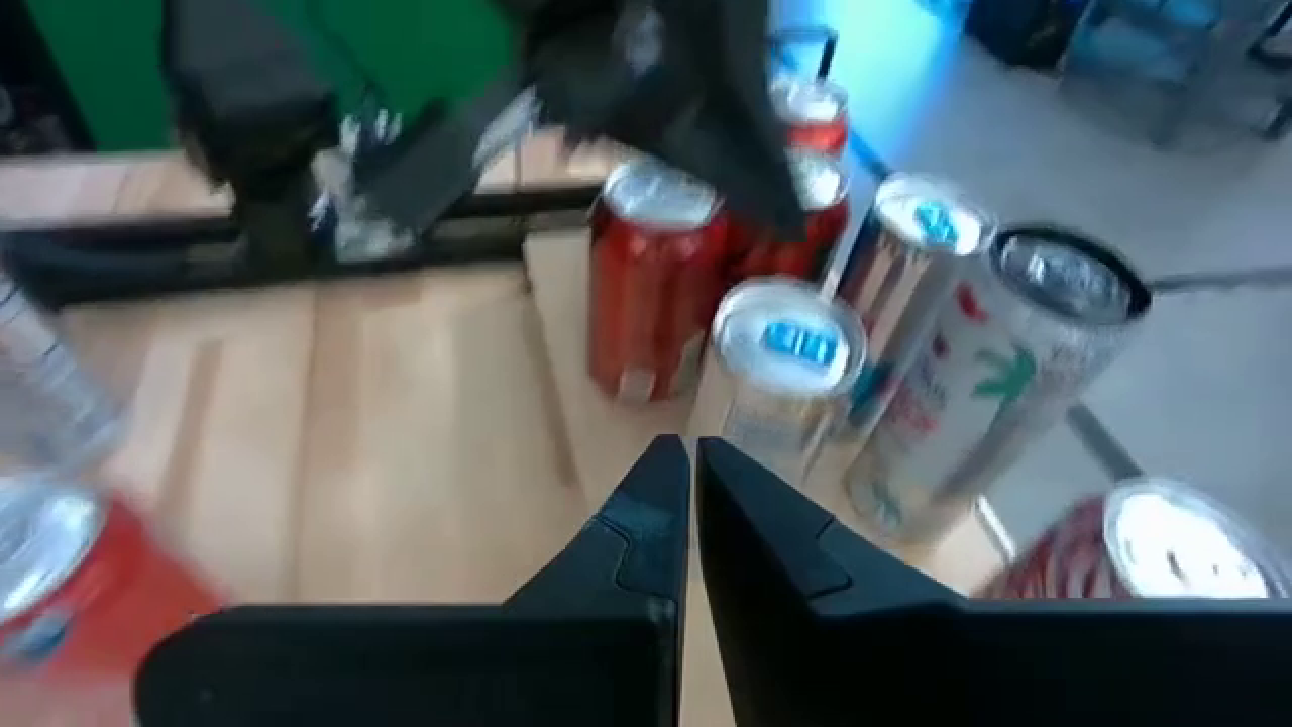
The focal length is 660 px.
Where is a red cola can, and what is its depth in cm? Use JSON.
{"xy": [810, 101], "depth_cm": 36.6}
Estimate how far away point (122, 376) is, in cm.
40.4
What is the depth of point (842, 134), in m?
0.37
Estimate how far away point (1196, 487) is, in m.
1.42
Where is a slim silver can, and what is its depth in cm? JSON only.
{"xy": [1046, 305], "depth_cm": 21.4}
